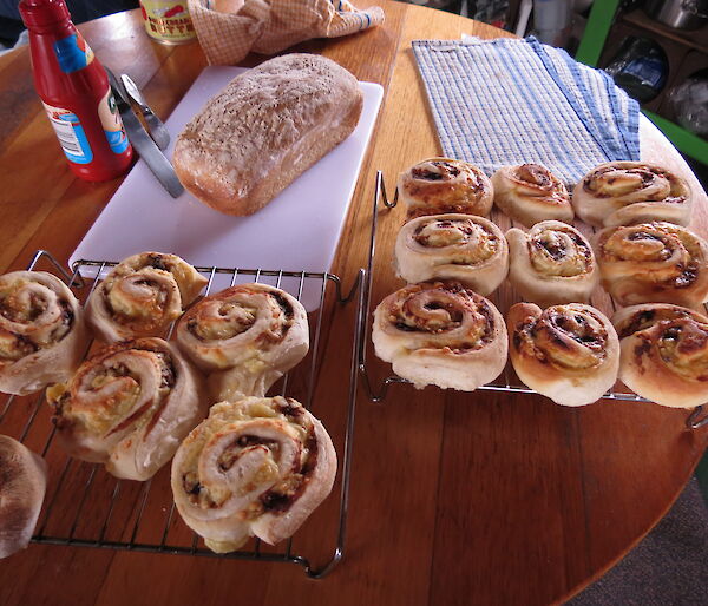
**Question:** The blue striped tea towel at (526,105) — depth in centimeters?
**Answer:** 95.3

**Question:** How much distance separates the camera from the bottle label at (112,123) in centimeters?
**Answer:** 80.7

**Question:** Looking at this photo, what's the depth of the kitchen knife at (144,142) in centimeters?
**Answer:** 86.1

**Question:** At what distance from the camera does the loaf of bread at (267,132) appear in centimeters?
**Answer:** 81.5

